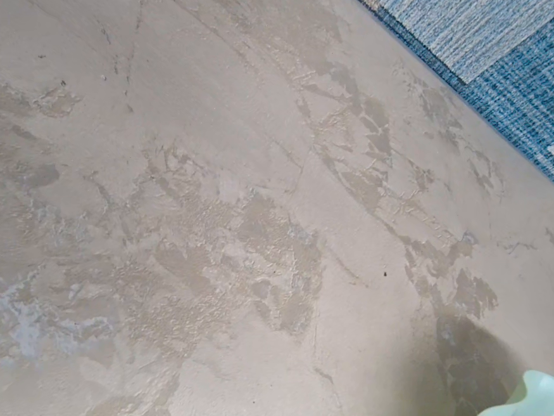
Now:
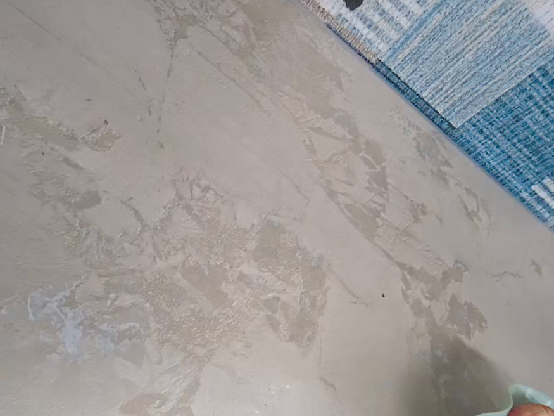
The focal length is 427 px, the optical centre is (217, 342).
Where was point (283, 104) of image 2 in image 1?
[273, 58]
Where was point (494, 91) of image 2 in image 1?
[511, 39]
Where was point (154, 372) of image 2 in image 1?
[125, 372]
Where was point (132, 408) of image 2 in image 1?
[100, 414]
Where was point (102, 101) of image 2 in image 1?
[58, 57]
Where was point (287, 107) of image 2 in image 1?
[276, 62]
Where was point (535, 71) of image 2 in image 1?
out of view
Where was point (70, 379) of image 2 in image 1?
[26, 385]
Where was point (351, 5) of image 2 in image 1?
out of view
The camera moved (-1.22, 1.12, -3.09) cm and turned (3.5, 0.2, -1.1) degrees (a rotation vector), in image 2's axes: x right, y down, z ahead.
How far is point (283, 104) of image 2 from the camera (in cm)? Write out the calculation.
In image 1: (273, 58)
Lens distortion: small, but non-square pixels can throw off triangulation
Depth ~ 36.0 cm
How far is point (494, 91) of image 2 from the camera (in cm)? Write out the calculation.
In image 1: (511, 39)
Lens distortion: small, but non-square pixels can throw off triangulation
Depth ~ 46.4 cm
